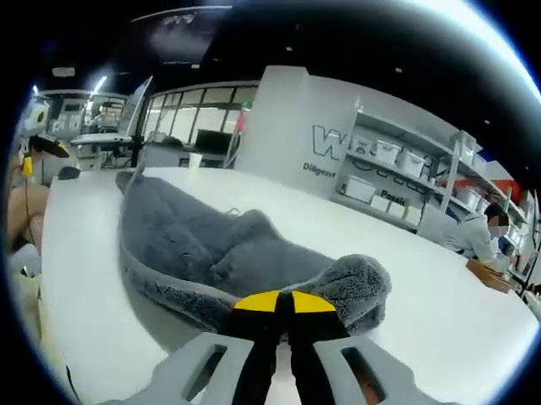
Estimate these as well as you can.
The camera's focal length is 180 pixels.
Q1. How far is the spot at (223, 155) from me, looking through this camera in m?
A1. around 2.84 meters

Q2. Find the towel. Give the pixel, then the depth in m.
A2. (228, 253), 0.24 meters

